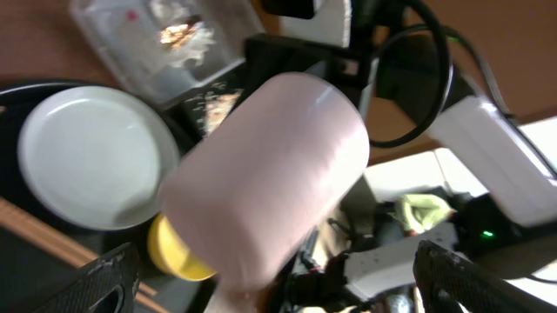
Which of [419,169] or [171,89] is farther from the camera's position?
[419,169]

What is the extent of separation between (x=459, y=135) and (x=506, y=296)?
255mm

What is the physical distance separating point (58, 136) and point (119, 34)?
17.0 centimetres

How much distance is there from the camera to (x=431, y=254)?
8.5 centimetres

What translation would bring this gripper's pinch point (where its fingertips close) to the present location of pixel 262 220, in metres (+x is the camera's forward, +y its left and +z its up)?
(0.015, 0.005, 0.009)

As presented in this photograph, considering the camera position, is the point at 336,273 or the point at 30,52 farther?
the point at 336,273

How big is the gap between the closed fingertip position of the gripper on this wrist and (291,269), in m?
0.548

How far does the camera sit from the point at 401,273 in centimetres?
43.8

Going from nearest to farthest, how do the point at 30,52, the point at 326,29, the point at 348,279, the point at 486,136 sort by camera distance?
the point at 326,29 < the point at 486,136 < the point at 30,52 < the point at 348,279

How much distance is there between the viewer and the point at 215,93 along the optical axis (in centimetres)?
59.0

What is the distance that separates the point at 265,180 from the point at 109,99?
36.6 centimetres

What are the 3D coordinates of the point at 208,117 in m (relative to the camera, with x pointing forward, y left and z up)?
(0.552, 0.138, 0.077)

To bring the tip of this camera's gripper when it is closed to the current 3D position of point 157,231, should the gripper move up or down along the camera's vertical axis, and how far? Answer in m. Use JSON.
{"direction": "down", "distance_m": 0.062}

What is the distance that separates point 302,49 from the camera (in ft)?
0.619

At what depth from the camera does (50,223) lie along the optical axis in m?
0.298

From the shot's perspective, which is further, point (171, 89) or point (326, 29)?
point (171, 89)

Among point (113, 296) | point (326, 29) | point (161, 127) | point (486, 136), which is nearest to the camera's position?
point (113, 296)

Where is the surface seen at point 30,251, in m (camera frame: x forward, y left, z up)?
(0.280, 0.248, -0.095)

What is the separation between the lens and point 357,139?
13.3 cm

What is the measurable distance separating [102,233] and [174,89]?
243 mm

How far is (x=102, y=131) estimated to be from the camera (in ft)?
1.218

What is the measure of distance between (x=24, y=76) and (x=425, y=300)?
43.5cm

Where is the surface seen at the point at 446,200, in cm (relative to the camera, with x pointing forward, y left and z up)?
(282.6, -169.1, -43.6)

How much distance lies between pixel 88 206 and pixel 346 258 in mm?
417

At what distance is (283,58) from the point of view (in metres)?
0.191

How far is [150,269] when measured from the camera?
1.217ft

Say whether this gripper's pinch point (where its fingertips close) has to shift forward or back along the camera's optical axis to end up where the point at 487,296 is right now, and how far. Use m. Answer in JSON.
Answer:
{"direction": "back", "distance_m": 0.033}
